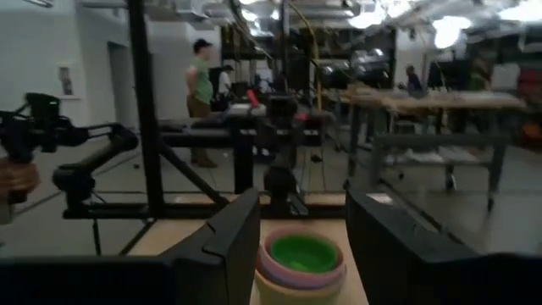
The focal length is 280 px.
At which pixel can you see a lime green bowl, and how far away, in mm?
[302, 251], 542 mm

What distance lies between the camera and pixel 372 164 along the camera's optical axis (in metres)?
2.828

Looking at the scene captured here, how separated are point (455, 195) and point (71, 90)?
229.78 inches

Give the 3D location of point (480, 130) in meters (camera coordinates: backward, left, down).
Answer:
(-2.558, -1.958, -0.221)

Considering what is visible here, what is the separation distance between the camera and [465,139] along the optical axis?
2.458 meters

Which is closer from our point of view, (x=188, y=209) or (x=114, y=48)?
(x=188, y=209)

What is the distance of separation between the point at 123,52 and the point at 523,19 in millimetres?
6760

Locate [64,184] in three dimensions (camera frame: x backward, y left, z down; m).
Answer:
(-0.781, 0.597, 0.088)

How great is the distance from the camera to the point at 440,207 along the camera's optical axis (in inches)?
114.24

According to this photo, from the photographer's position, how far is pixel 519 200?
3.046 metres

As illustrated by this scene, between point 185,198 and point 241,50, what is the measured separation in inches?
153.17

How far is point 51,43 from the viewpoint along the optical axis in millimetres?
4292

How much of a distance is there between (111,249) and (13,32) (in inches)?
208.57

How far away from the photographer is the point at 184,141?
1115 millimetres

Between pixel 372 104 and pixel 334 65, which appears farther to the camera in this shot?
pixel 334 65

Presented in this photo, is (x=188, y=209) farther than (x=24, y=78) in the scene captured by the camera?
No

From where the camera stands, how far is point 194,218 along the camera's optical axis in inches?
31.58

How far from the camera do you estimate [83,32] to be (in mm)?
4472
